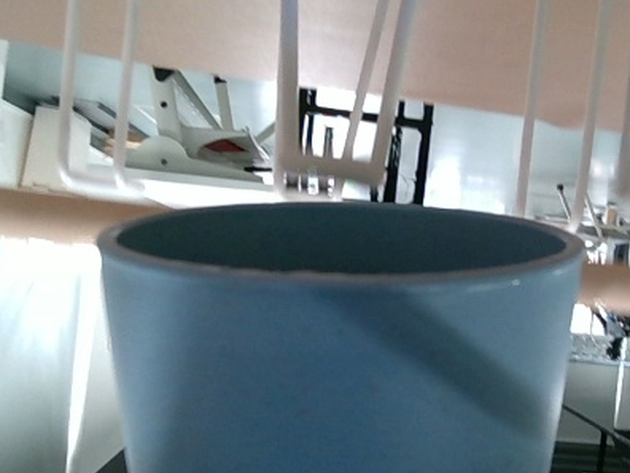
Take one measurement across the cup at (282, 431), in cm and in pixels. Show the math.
True size ≈ 6.7 cm
Edges: (124, 431), (556, 431)
Size in pixels = 556 - 124 = 432 px
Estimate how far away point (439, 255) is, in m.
0.137
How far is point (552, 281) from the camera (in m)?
0.086
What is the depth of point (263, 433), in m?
0.080
